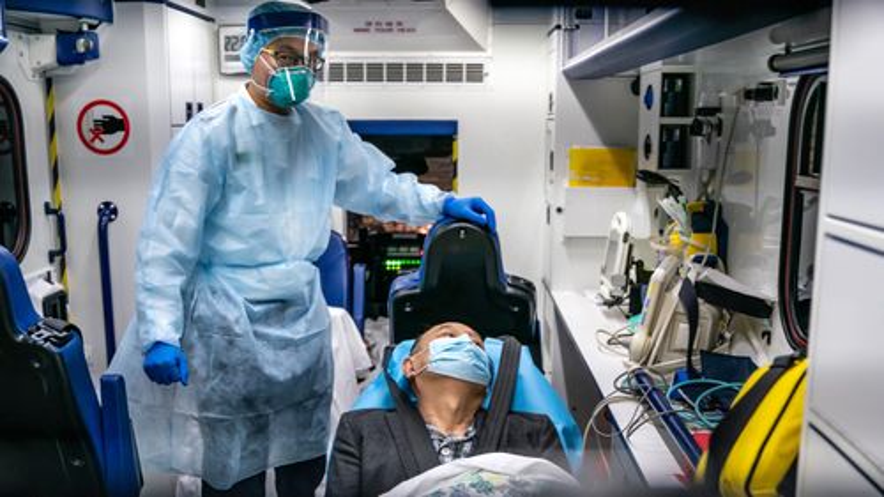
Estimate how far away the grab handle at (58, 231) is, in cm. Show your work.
Endpoints: (46, 201), (60, 261)
Real span ≈ 29.9 cm
Span in pixels = √((60 − 46)² + (261 − 201)²) = 62 px
Focal length ≈ 750 px
Depth = focal length × real span / span in pixels = 750 × 29.9 / 62 = 361.7 cm
